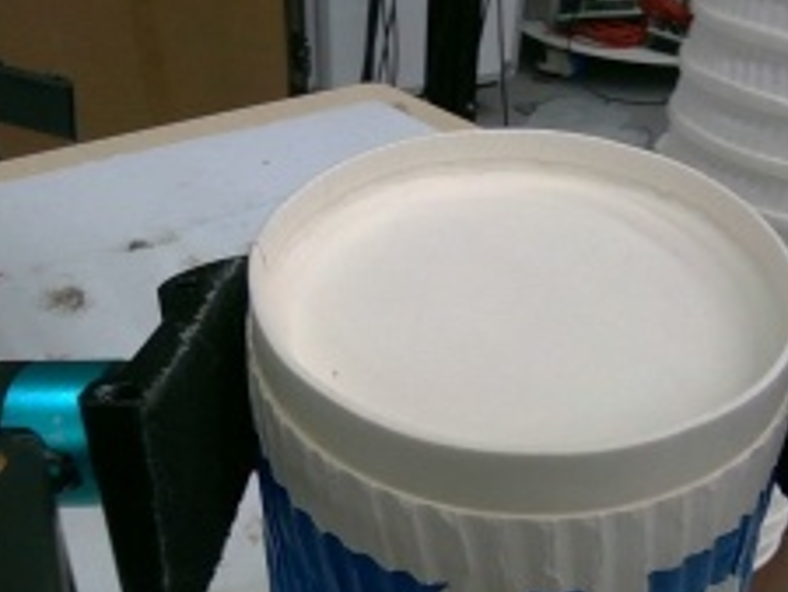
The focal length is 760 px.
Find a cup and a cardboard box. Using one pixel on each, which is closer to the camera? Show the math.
Cup: at (527, 292), depth ≈ 8.4 cm
Cardboard box: at (138, 12), depth ≈ 178.0 cm
Compare the depths: 8.4 < 178.0
Closer: cup
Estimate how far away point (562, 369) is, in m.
0.076
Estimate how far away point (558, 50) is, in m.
2.883
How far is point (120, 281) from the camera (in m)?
0.439
